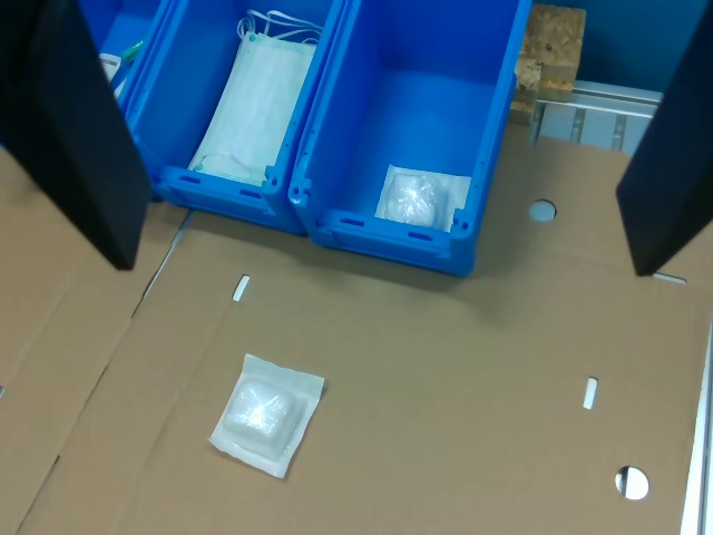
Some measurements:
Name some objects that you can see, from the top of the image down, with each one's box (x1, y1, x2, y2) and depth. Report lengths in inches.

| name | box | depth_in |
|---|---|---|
| blue plastic bin | [290, 0, 531, 275] | 27.1 |
| blue plastic bin | [127, 0, 343, 234] | 25.2 |
| wooden block | [520, 4, 586, 82] | 27.6 |
| white face mask | [188, 11, 319, 186] | 26.6 |
| wooden block | [514, 59, 541, 104] | 26.9 |
| wooden block | [539, 80, 574, 103] | 27.6 |
| wooden block | [509, 101, 536, 126] | 27.0 |
| white sealed medical package | [374, 165, 471, 232] | 24.3 |
| white sealed medical package | [209, 354, 324, 478] | 21.4 |

